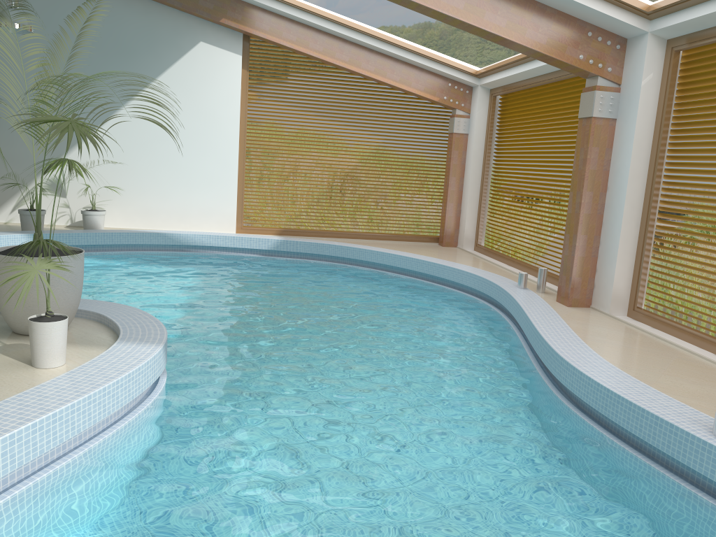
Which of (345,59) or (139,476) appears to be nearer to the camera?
(139,476)

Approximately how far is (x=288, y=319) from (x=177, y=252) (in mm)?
4715

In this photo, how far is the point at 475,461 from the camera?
3.82 meters

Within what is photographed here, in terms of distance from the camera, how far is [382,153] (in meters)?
12.4

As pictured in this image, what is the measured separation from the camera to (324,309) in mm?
7465

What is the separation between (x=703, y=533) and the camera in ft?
10.5

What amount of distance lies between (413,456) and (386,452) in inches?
6.7

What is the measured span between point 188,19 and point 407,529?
10.3 m

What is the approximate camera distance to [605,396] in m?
4.36

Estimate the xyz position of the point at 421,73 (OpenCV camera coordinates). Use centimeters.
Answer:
(117, -362, 1149)

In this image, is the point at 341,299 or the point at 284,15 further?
the point at 284,15

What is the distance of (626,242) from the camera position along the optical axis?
6.88m

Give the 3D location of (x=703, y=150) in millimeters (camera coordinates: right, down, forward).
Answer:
(3506, -1197, 6300)

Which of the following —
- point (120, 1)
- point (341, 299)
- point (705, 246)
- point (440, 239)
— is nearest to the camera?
point (341, 299)

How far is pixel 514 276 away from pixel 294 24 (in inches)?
232

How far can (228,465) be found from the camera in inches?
140

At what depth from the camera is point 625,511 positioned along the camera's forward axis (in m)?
3.37

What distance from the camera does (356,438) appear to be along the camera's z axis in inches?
159

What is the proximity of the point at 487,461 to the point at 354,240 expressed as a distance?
8510 millimetres

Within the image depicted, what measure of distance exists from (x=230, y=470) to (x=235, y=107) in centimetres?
899

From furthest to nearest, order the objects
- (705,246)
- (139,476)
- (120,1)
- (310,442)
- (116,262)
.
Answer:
1. (705,246)
2. (120,1)
3. (116,262)
4. (310,442)
5. (139,476)

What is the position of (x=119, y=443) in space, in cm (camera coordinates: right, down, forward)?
(-144, 106, 374)

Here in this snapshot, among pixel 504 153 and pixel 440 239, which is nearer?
pixel 504 153
